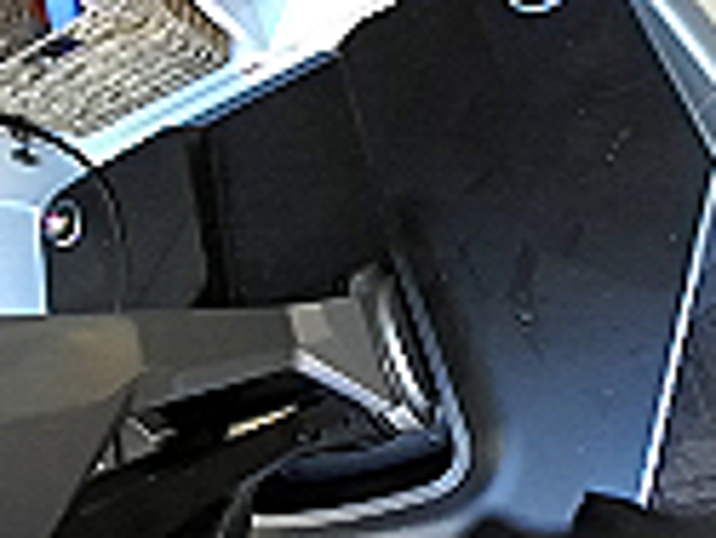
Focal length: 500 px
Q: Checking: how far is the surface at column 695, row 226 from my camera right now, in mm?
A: around 355 mm
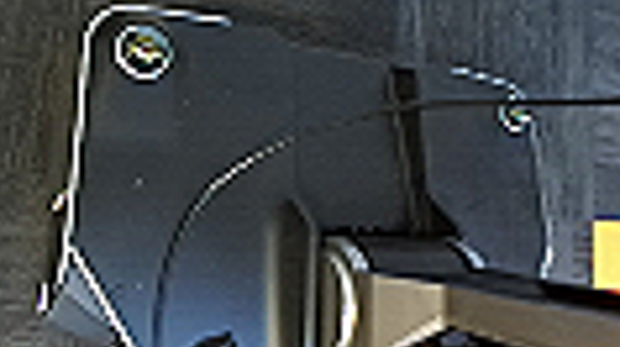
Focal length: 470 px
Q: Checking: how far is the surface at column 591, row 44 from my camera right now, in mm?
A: around 1310 mm
